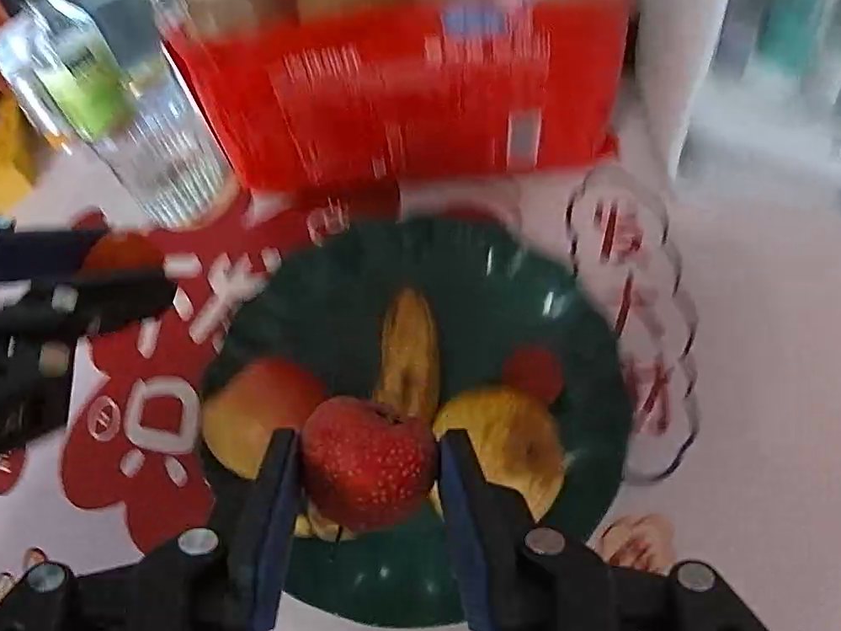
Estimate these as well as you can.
First claim: the red strawberry at pixel (x=369, y=461) is closer to the camera than the apple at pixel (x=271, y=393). Second claim: the apple is closer to the camera than the red strawberry at pixel (x=369, y=461). Which should be accepted, the first claim or the second claim?
Options: the first claim | the second claim
-> the first claim
If this photo were flipped left-to-right, on which side would the apple appear, left or right?
Options: left | right
-> right
